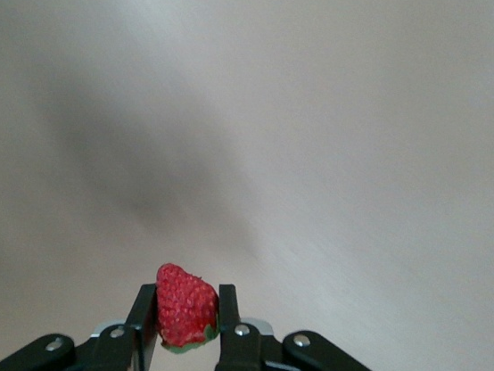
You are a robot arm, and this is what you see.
To fit around the strawberry at (185, 309), the fingers should spread 1.0 in.
From the viewpoint of this photo, the strawberry at (185, 309) is 5.3 in away.
